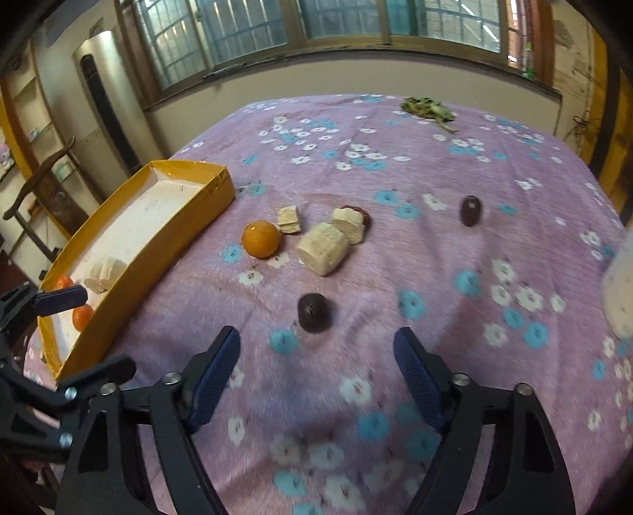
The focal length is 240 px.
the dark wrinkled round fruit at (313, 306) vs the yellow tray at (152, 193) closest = The dark wrinkled round fruit
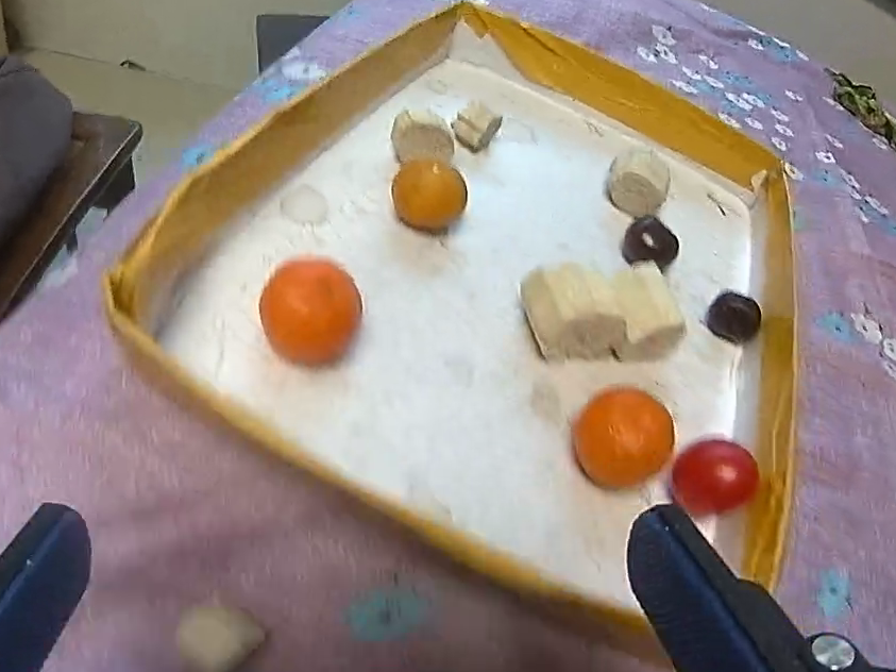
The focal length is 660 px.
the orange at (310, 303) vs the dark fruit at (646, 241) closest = The orange
